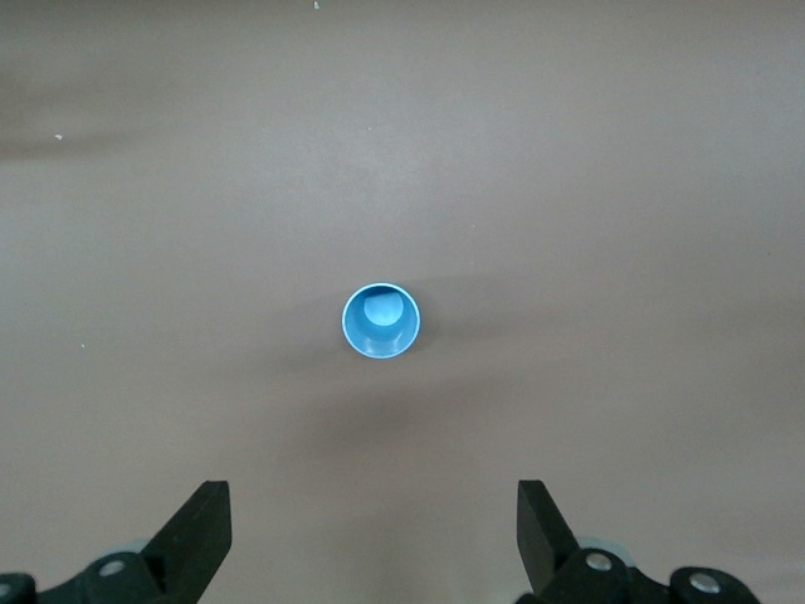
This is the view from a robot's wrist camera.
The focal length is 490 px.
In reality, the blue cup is 0.09 meters wide.
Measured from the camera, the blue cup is 0.58 meters away.
